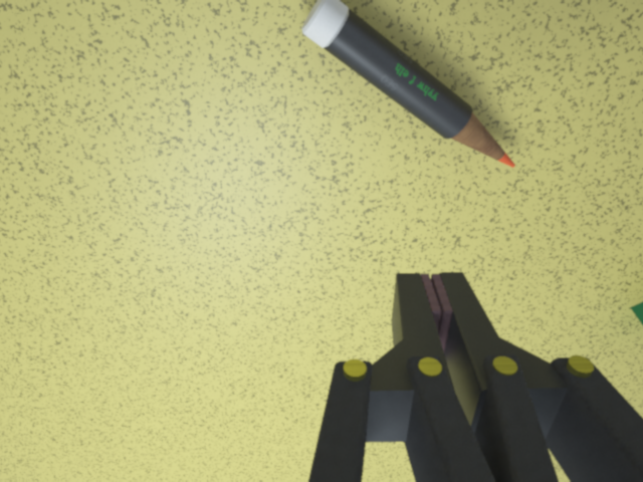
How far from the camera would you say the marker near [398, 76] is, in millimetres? 165 millimetres
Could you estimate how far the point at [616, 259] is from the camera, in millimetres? 237 millimetres
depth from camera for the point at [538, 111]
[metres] 0.189 metres
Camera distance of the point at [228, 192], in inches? 8.4 inches
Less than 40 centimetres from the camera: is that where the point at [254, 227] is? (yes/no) yes
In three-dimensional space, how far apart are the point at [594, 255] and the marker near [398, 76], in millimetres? 144 millimetres
